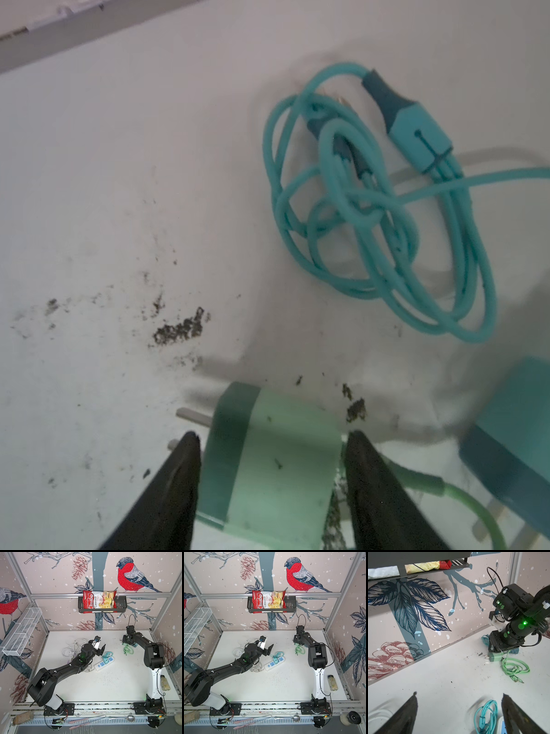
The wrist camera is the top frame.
Judging from the image, how far is pixel x=303, y=396 from the light green plug at x=272, y=457? No need to be exact. Tell me briefly.
30 millimeters or so.
Judging from the image, how far is pixel x=436, y=86 from pixel x=221, y=261? No need to be exact. Tell me briefly.
117 millimeters or so.
Judging from the image, how far is pixel x=12, y=46 from pixel x=20, y=502? No need to be exact. Tell me briefly.
222 millimeters or so.
Judging from the image, how far is pixel x=466, y=415 from pixel x=546, y=288? No need to be exact. Tell me briefly.
57 millimeters or so.
which is deeper the light green plug at x=272, y=457 or pixel x=221, y=261
Tell me briefly.
Pixel x=221, y=261, it's more distant.
Compare the depth of pixel x=546, y=288 and pixel x=12, y=46. Which is farther? Tell me briefly.
It would be pixel x=12, y=46.
What's the depth of pixel x=466, y=415 in this frame? No need to be exact. Tell me briefly.
Estimated at 123 millimeters.
